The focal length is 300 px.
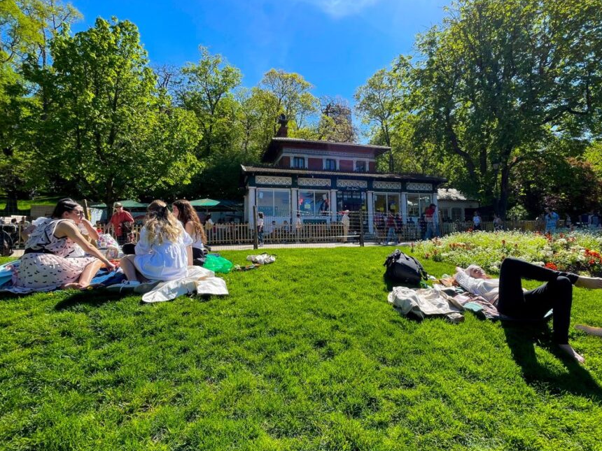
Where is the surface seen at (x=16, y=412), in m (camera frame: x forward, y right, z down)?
(2.68, -2.32, 1.53)

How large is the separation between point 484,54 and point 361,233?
1692 centimetres

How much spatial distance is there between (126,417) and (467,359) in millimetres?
3442

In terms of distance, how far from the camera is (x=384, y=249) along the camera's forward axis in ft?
32.5

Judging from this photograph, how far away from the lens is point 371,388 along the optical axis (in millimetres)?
2906

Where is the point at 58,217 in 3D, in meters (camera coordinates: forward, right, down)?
(5.11, -3.83, -0.14)

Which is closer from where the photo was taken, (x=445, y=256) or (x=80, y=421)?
(x=80, y=421)

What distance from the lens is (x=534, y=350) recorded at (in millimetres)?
3488

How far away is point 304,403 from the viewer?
2731mm

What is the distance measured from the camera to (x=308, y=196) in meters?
21.6

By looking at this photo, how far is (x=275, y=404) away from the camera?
107 inches

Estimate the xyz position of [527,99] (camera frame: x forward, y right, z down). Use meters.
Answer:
(18.18, 14.51, -8.06)

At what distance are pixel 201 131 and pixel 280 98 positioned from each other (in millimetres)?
11547

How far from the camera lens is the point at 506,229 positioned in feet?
57.0

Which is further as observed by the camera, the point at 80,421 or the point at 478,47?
the point at 478,47

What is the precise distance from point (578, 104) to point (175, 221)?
82.3 feet

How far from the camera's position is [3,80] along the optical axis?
20.8 meters

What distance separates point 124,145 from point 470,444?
815 inches

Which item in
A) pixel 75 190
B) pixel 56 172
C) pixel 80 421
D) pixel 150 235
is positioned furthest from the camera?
pixel 75 190

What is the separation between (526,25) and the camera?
727 inches

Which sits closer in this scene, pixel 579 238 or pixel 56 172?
pixel 579 238

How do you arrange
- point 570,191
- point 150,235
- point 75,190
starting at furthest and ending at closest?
point 75,190 → point 570,191 → point 150,235

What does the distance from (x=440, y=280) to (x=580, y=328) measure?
2.22 metres
